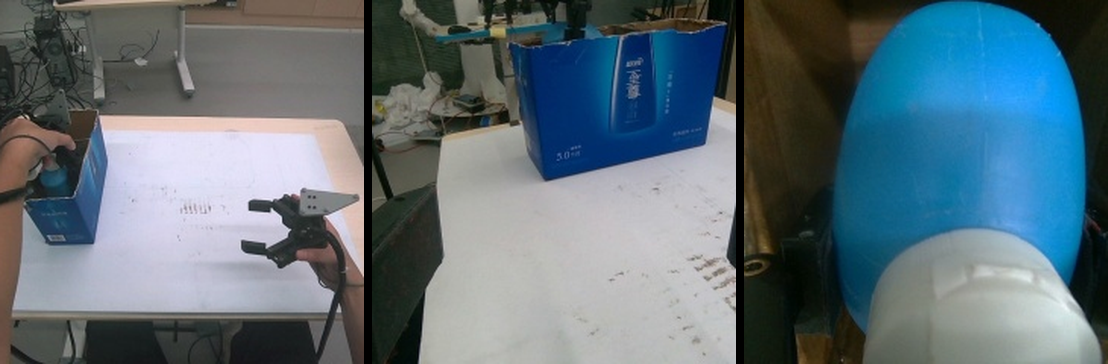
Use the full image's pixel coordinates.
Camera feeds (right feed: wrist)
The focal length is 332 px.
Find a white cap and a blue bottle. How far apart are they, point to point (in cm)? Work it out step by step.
White cap: pixel (981, 302), depth: about 5.1 cm
Blue bottle: pixel (962, 142), depth: about 6.5 cm
Difference in the image plane: about 2.6 cm
Depth difference = 6.5 - 5.1 = 1.4 cm
Straight-line distance = sqrt(difference in the image plane^2 + depth difference^2) = sqrt(2.6^2 + 1.4^2) = 3.0 cm
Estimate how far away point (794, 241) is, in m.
0.07
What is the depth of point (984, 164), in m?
0.07
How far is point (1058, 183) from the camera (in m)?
0.07
